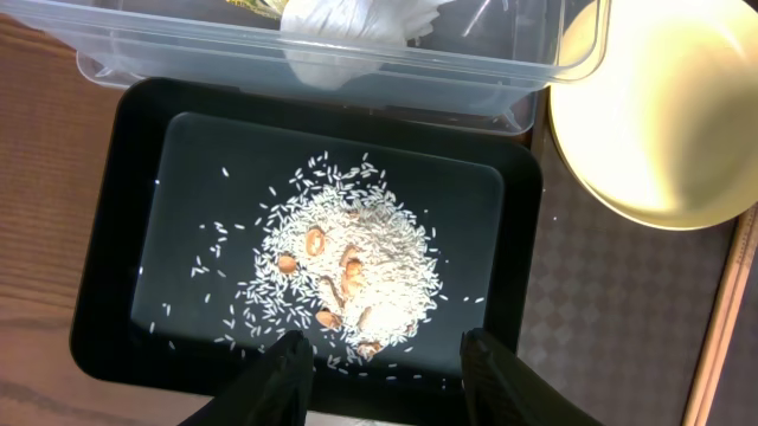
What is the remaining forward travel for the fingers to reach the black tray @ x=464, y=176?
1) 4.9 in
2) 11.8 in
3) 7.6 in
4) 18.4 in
3
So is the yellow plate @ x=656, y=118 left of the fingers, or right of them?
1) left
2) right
2
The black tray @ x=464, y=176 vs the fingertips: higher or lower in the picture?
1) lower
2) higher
2
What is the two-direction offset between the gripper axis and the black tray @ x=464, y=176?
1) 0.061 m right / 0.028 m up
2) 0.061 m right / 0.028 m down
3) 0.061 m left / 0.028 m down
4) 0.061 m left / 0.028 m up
2
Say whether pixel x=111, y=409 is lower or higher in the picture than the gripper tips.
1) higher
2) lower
2
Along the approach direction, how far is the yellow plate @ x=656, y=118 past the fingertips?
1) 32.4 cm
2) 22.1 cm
2
